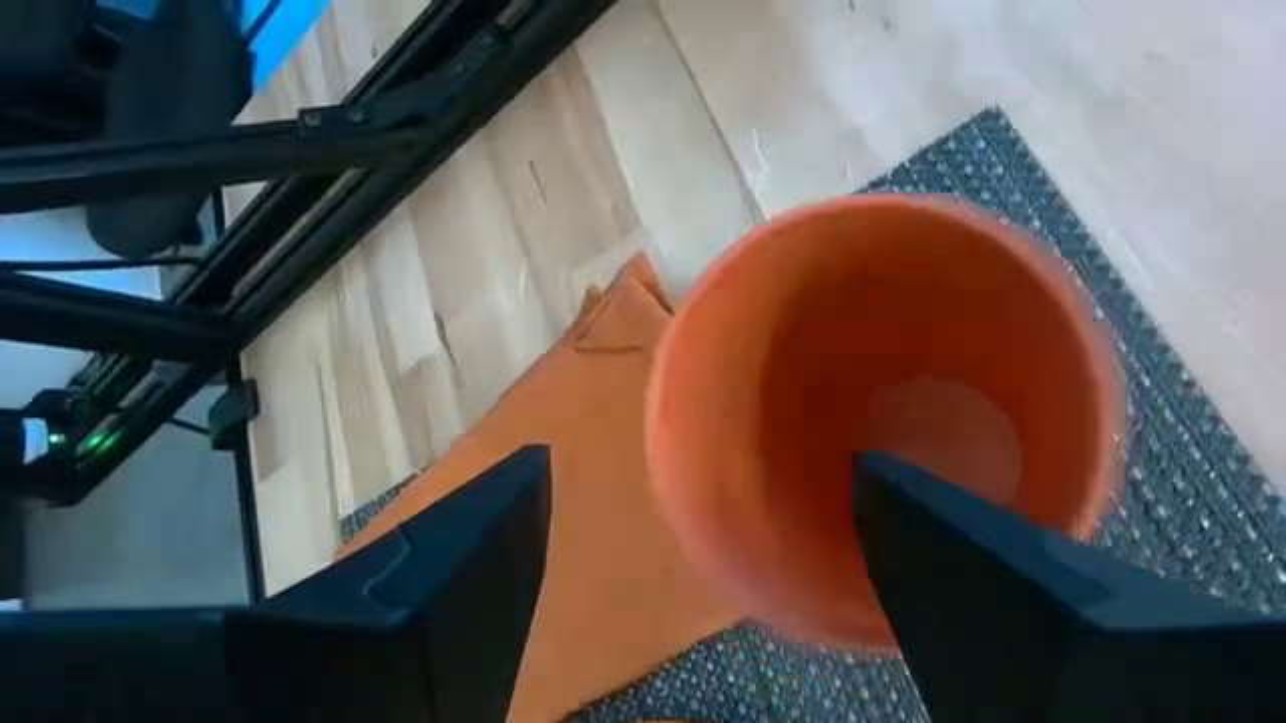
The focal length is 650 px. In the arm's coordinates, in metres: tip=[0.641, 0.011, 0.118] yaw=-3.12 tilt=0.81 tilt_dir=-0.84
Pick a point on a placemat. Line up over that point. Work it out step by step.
Placemat: at (1194, 525)
Going straight down, the gripper lands at: (889, 492)
Offset right in the picture ≈ 0.075 m
Offset up in the picture ≈ -0.009 m
Picture right, in the arm's axes = (cos(yaw), sin(yaw)) = (cos(-3.12), sin(-3.12)) = (-1.000, -0.022)
Picture up, in the arm's axes = (-sin(yaw), cos(yaw)) = (0.022, -1.000)
Move = offset right × picture right + offset up × picture up = 0.075 × (-1.000, -0.022) + (-0.009) × (0.022, -1.000) = (-0.075, 0.007) m
Target = tip + move = (0.641, 0.011) + (-0.075, 0.007) = (0.566, 0.018) m
Distance to move = √((-0.075)² + 0.007²) = 0.075 m
Already lined up (within 0.02 m)? 0.075 ≥ 0.02, so no
